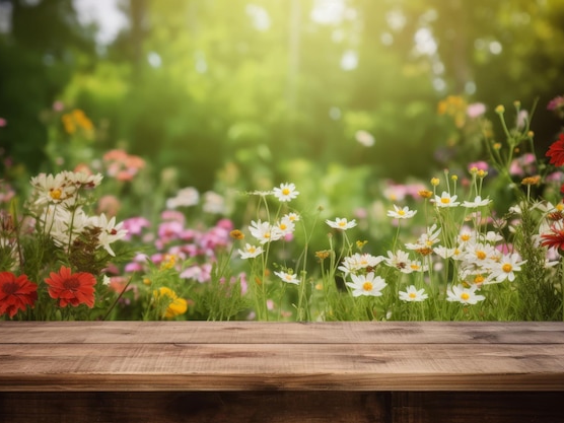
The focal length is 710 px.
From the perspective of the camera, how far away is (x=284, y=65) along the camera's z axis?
33.1ft

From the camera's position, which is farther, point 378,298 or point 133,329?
point 378,298

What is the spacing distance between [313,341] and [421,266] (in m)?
0.69

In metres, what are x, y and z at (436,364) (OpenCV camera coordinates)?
(0.33, 0.32, 1.49)

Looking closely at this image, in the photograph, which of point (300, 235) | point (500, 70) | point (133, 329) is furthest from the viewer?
point (500, 70)

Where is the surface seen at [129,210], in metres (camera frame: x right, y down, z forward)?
(-1.26, -0.01, 5.81)

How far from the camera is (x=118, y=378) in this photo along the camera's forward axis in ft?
4.69

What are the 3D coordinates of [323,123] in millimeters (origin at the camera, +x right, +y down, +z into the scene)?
(547, -1175, 9423)

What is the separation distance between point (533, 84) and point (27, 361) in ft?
28.6

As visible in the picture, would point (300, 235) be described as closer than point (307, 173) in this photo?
Yes

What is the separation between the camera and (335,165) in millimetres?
7849

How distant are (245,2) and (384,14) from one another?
419cm

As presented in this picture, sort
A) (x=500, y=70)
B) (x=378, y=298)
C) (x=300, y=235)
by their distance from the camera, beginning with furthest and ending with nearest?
(x=500, y=70)
(x=300, y=235)
(x=378, y=298)

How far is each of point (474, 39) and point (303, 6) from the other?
358 cm

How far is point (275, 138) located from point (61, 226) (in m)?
6.21

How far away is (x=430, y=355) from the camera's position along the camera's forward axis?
1.57m

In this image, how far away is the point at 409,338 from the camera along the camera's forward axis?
5.65 ft

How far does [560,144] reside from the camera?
7.22 ft

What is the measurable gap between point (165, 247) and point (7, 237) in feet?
6.42

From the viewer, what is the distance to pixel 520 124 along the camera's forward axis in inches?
115

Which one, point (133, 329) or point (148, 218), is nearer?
point (133, 329)

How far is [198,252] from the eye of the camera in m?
3.48

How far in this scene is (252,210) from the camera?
218 inches
